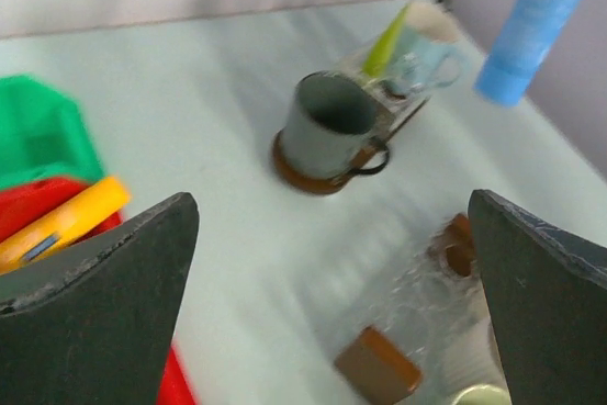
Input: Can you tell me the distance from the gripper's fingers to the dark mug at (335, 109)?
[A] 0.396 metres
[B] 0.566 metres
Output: [A] 0.396 metres
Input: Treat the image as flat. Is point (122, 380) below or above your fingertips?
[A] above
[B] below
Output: [B] below
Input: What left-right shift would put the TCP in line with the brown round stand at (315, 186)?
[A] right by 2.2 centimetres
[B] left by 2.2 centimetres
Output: [B] left by 2.2 centimetres
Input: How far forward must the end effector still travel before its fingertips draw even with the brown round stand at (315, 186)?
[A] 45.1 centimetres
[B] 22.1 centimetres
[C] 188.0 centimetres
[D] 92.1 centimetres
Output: [B] 22.1 centimetres
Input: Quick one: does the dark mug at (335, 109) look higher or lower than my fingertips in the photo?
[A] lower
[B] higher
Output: [B] higher
